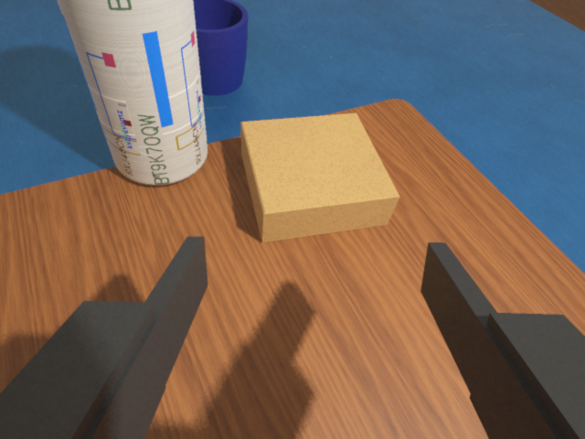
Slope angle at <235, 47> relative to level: 88 deg
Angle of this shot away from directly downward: 38 deg
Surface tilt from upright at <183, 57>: 0 deg
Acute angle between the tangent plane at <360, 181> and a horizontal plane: 0 deg
